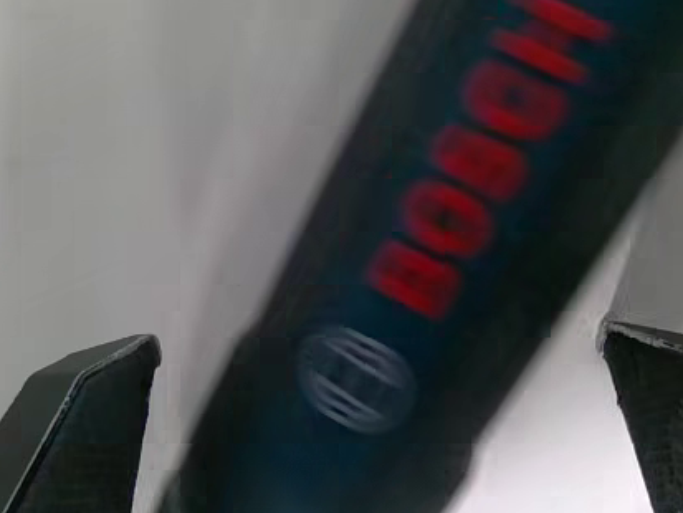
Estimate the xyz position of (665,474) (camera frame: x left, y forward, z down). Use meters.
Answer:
(-0.041, 0.081, 0.027)

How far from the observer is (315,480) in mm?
75

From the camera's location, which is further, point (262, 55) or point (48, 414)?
point (262, 55)

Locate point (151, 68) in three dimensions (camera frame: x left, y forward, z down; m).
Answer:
(0.031, 0.109, -0.030)

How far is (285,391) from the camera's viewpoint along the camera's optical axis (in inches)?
3.00

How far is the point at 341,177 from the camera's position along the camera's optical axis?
0.261 ft

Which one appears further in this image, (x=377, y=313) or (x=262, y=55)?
(x=262, y=55)

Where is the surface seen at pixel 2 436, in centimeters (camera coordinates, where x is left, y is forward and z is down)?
(3.5, 6.7, 1.9)

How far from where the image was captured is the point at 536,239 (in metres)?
0.071

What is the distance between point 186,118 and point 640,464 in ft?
0.282

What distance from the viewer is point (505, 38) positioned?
0.070 meters

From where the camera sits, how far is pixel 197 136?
109 millimetres

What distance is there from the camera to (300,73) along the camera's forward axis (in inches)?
4.06

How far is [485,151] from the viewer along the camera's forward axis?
6.9 cm

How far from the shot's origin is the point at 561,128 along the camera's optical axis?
0.069m

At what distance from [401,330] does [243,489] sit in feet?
0.093

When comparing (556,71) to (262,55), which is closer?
(556,71)

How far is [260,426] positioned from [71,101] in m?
0.068

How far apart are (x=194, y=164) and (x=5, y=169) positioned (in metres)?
0.036

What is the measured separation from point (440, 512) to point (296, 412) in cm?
2.5
